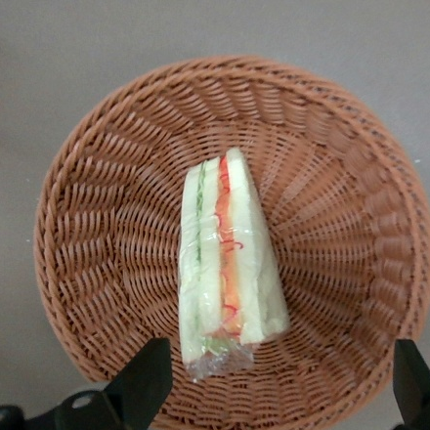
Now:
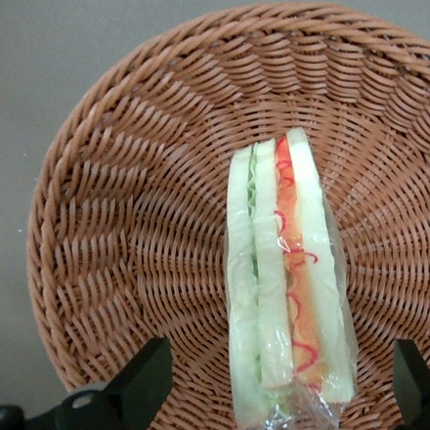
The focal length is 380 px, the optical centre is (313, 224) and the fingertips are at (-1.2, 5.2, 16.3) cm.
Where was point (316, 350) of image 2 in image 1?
[236, 308]
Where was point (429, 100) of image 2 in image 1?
[333, 120]
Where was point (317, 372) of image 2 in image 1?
[236, 323]
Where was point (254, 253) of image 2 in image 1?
[198, 244]
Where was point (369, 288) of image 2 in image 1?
[304, 270]
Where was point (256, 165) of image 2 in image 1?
[204, 179]
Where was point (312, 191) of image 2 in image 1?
[242, 196]
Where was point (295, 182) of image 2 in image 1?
[230, 190]
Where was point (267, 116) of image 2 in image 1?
[214, 139]
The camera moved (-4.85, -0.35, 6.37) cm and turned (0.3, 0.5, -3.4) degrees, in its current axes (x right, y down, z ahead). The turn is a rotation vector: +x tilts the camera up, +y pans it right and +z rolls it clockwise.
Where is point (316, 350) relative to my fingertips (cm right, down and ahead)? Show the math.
Same point in image 1: (236, 308)
Lens distortion: small
Without the rotation = (236, 308) rotated by (-0.3, -0.5, 3.4) degrees = (228, 305)
Shift in x = 228 - 316 = -88 px
Pixels from centre = 228 - 313 = -85 px
Depth = (focal length * move right - pixels from centre * move ahead) / shift = (380 * (-4.85) - (-85) * 6.37) / (-88) = (-1843 - (-541.45)) / (-88) = -1301.55 / (-88) = 14.8 cm
Right of the camera = (x - centre x) * depth / focal length = (316 - 313) * 14.8 / 380 = 0.1 cm
Down from the camera = (y - centre y) * depth / focal length = (350 - 224) * 14.8 / 380 = 4.9 cm
From the fingertips = (right, down, depth) - fingertips = (0.1, 4.9, 14.8) - (-1.2, 5.2, 16.3) = (1.3, -0.3, -1.5) cm
Between the fingers? yes
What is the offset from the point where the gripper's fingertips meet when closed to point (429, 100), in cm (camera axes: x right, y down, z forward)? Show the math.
Same point in image 1: (333, 120)
Lens distortion: small
Without the rotation = (333, 120) rotated by (-0.3, -0.5, 3.4) degrees = (336, 123)
Shift in x = 336 - 429 = -93 px
Pixels from centre = 336 - 313 = 23 px
Depth = (focal length * move right - pixels from centre * move ahead) / shift = (380 * (-4.85) - 23 * 6.37) / (-93) = (-1843 - 146.51) / (-93) = -1989.51 / (-93) = 21.4 cm
Right of the camera = (x - centre x) * depth / focal length = (429 - 313) * 21.4 / 380 = 6.5 cm
Down from the camera = (y - centre y) * depth / focal length = (100 - 224) * 21.4 / 380 = -7.0 cm
From the fingertips = (right, down, depth) - fingertips = (6.5, -7.0, 21.4) - (-1.2, 5.2, 16.3) = (7.7, -12.2, 5.1) cm
Between the fingers? no
